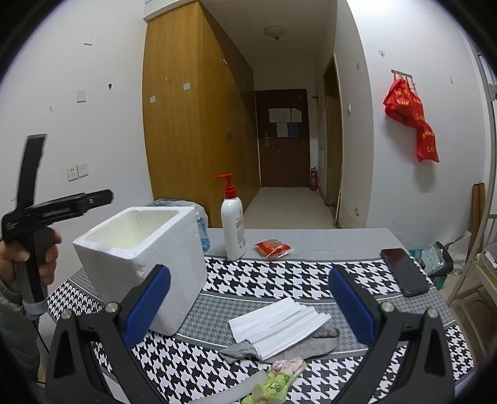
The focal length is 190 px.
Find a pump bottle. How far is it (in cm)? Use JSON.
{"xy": [233, 227], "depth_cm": 41.4}
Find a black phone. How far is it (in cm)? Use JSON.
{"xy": [403, 272], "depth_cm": 29.7}
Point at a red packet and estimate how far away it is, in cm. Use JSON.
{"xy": [273, 248], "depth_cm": 43.8}
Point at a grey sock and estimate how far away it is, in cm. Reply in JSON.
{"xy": [313, 342], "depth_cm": 21.5}
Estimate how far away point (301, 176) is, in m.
3.777
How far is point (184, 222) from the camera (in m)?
0.296
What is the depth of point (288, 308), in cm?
28.0
